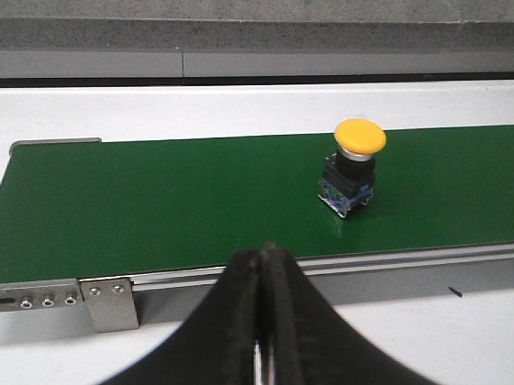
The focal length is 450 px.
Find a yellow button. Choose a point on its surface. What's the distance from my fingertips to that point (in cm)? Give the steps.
Where the fingertips would meet: pixel (257, 306), depth ≈ 11.6 cm
Yellow button: pixel (362, 137), depth ≈ 33.9 cm
Forward = object depth - fingertip depth = 33.9 - 11.6 = 22.3 cm
Right of the fingertips ≈ 7.7 cm
Down from the fingertips ≈ -6.3 cm
Straight-line distance = √(forward² + right² + down²) = √(22.3² + 7.7² + (-6.3)²) = 24.4 cm
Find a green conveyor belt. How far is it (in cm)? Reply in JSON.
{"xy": [84, 209], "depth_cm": 36.2}
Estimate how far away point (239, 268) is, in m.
0.098
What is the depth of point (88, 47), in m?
0.565
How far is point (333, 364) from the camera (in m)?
0.063
